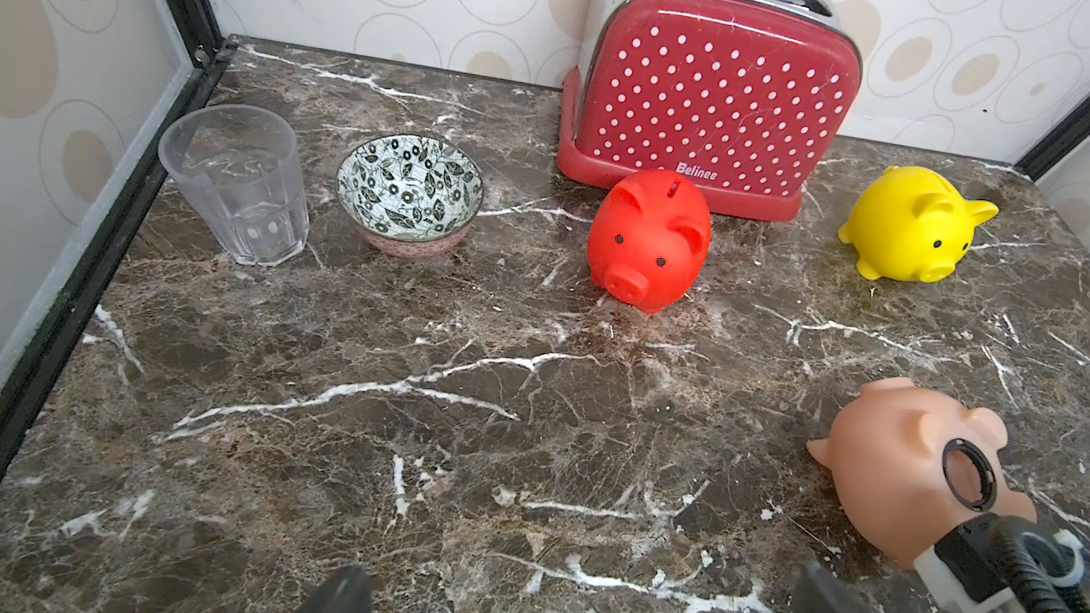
(1) hey, quick one: if someone slid the peach-pink piggy bank @ column 908, row 449 over to the yellow piggy bank @ column 908, row 229, would it be getting closer to the camera or farther from it?
Solution: Farther
(2) From the camera's view, to reach the yellow piggy bank @ column 908, row 229, which way must the red polka-dot toaster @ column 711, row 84 travel horizontally?
Solution: Right
(3) To get to the peach-pink piggy bank @ column 908, row 449, does the yellow piggy bank @ column 908, row 229 need to travel up or down in the frame?
Solution: Down
(4) Is the red piggy bank @ column 647, row 248 too wide for gripper fingers that max out at 2 in?
Solution: Yes
(5) If the red piggy bank @ column 647, row 248 were slid to the peach-pink piggy bank @ column 908, row 449, which way would it move in the image, down or up?
Solution: Down
(6) Across the image, toward the peach-pink piggy bank @ column 908, row 449, which way does the red piggy bank @ column 647, row 248 need to go? Left or right?
Solution: Right
